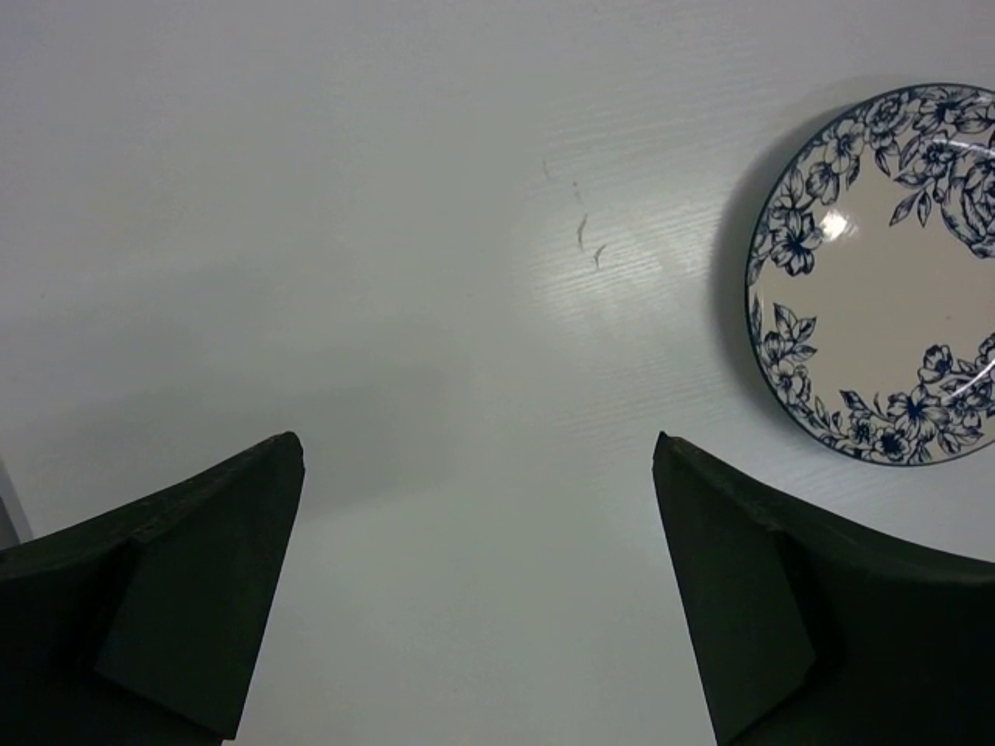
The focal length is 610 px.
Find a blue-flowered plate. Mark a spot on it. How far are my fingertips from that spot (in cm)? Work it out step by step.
Where the fingertips would meet: pixel (475, 449), depth ≈ 14.9 cm
Blue-flowered plate: pixel (872, 264), depth ≈ 35.7 cm
Forward = object depth − fingertip depth = 35.7 − 14.9 = 20.8 cm
Right of the fingertips ≈ 22.5 cm
Down from the fingertips ≈ -8.3 cm
Straight-line distance = √(forward² + right² + down²) = √(20.8² + 22.5² + (-8.3)²) = 31.7 cm
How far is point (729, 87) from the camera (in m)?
0.340
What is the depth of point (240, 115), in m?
0.321
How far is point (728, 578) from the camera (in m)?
0.103
